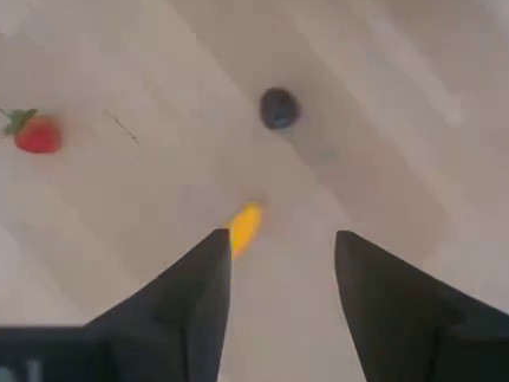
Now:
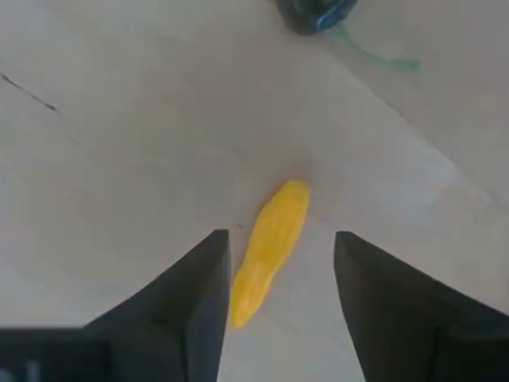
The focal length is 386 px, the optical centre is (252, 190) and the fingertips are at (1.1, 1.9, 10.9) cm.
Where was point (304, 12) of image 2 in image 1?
[272, 119]
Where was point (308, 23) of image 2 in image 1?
[272, 123]
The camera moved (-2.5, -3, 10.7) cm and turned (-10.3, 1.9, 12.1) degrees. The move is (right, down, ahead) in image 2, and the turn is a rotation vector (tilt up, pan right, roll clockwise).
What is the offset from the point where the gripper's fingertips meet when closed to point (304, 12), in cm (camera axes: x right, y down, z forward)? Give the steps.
In image 1: (272, 119)
Lens distortion: small
With the camera's turn undone = (272, 119) rotated by (10.3, -1.9, -12.1) degrees = (236, 43)
Parallax in x = 236 − 304 = -68 px
Pixels from centre = 236 − 252 = -16 px
Depth = (focal length × move right − pixels from centre × move ahead) / parallax = (386 × (-2.5) − (-16) × 10.7) / (-68) = (-965 − (-171.2)) / (-68) = -793.8 / (-68) = 11.7 cm
Right of the camera = (x − centre x) × depth / focal length = (304 − 252) × 11.7 / 386 = 1.6 cm
Down from the camera = (y − centre y) × depth / focal length = (12 − 190) × 11.7 / 386 = -5.4 cm
From the fingertips = (right, down, depth) − fingertips = (1.6, -5.4, 11.7) − (1.1, 1.9, 10.9) = (0.5, -7.3, 0.8) cm
Between the fingers? no
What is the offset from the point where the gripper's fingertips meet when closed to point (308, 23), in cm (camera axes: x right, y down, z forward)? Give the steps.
In image 1: (272, 123)
Lens distortion: small
With the camera's turn undone = (272, 123) rotated by (10.3, -1.9, -12.1) degrees = (237, 47)
Parallax in x = 237 − 308 = -71 px
Pixels from centre = 237 − 252 = -15 px
Depth = (focal length × move right − pixels from centre × move ahead) / parallax = (386 × (-2.5) − (-15) × 10.7) / (-71) = (-965 − (-160.5)) / (-71) = -804.5 / (-71) = 11.3 cm
Right of the camera = (x − centre x) × depth / focal length = (308 − 252) × 11.3 / 386 = 1.6 cm
Down from the camera = (y − centre y) × depth / focal length = (23 − 190) × 11.3 / 386 = -4.9 cm
From the fingertips = (right, down, depth) − fingertips = (1.6, -4.9, 11.3) − (1.1, 1.9, 10.9) = (0.5, -6.8, 0.4) cm
Between the fingers? no
